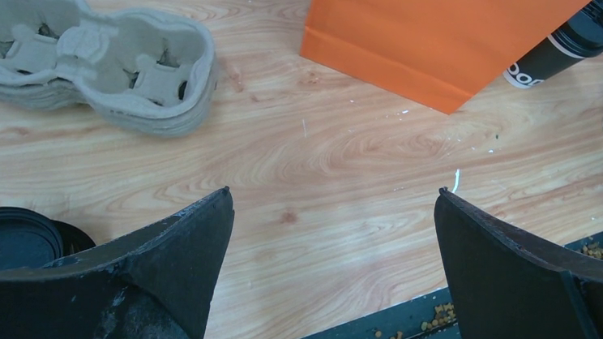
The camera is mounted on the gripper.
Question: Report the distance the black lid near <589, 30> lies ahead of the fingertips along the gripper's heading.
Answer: Approximately 28.6 cm.

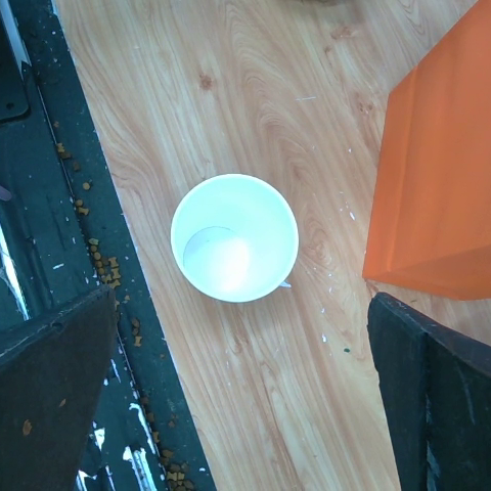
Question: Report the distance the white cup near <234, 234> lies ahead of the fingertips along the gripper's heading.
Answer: Approximately 18.8 cm.

